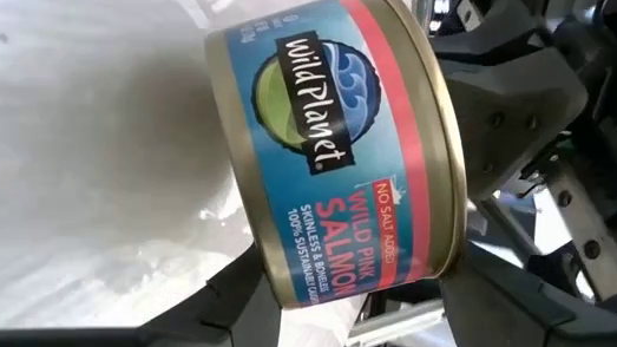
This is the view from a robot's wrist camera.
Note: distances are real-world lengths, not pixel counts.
<question>How far is the point at (17, 316) from the point at (315, 63)?</question>
<answer>7.4 cm</answer>
<question>Report the depth value at the point at (157, 111).</question>
<answer>9.7 cm</answer>
<question>What depth would a depth sensor at the camera report for the point at (315, 63)?</question>
<answer>7.2 cm</answer>
<question>Which of these two is further from the camera: the point at (558, 181), the point at (312, 117)?</question>
<answer>the point at (558, 181)</answer>
